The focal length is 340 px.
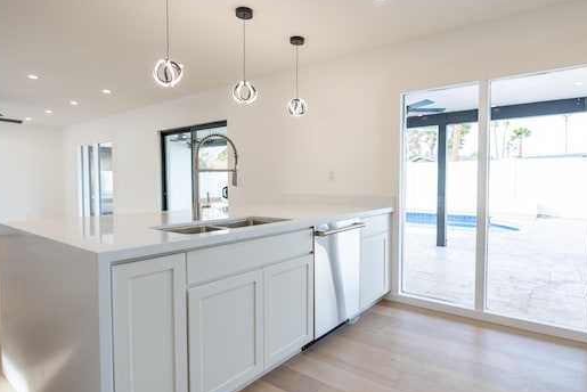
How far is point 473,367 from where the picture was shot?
2054mm

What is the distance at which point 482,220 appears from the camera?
2.78 metres

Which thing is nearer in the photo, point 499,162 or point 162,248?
point 162,248

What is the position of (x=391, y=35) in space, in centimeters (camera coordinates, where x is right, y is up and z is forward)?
(88, 142, 299)

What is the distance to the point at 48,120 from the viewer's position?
295 inches

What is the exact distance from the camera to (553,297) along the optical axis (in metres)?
2.74

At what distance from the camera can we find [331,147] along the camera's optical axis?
3.63 meters

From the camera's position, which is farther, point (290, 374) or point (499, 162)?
point (499, 162)

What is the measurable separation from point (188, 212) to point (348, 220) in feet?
3.98

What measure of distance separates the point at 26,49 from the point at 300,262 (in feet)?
11.2

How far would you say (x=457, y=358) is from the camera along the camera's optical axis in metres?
2.17

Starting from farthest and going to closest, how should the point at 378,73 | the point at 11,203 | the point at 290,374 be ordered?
the point at 11,203 → the point at 378,73 → the point at 290,374

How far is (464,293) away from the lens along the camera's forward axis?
10.0 ft

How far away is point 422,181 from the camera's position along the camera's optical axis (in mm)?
3248

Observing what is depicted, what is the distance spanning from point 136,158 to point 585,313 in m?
6.37

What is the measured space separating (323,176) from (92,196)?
21.0 feet

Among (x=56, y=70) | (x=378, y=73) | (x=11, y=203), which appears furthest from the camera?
(x=11, y=203)

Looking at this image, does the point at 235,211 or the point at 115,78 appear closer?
the point at 235,211

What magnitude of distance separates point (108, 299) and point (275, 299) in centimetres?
93

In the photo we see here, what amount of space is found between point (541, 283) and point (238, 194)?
3502 mm

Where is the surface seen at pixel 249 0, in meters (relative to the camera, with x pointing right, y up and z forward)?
(-0.31, 1.39, 2.47)

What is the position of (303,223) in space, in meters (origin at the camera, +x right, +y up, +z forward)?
(0.07, -0.18, 2.17)

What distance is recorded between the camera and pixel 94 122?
7.34 meters
